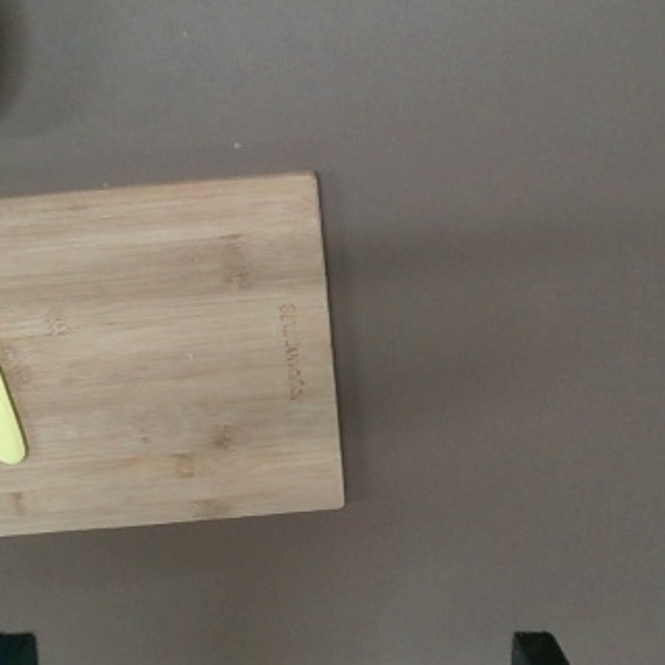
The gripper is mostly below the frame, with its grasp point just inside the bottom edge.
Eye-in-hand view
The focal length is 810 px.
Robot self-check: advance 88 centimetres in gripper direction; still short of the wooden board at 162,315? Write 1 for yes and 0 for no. 0
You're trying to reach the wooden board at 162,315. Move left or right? Left.
